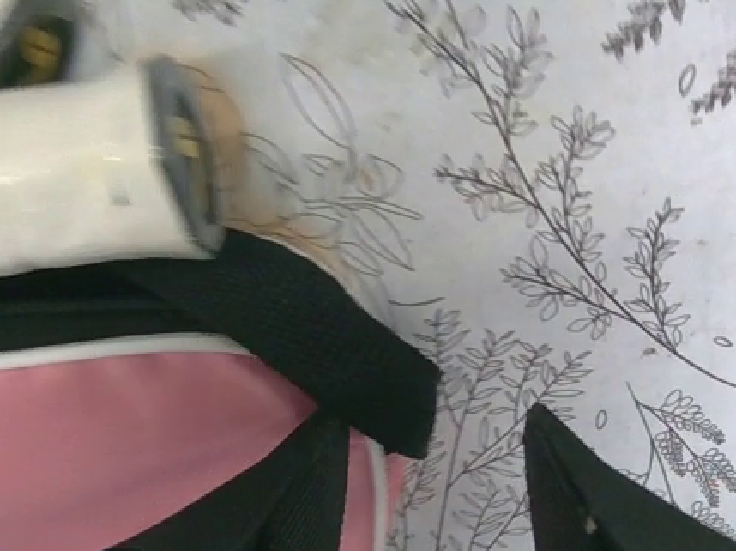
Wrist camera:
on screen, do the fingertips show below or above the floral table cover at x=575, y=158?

below

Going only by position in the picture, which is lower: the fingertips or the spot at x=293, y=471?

the spot at x=293, y=471

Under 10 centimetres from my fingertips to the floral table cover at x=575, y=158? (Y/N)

Y

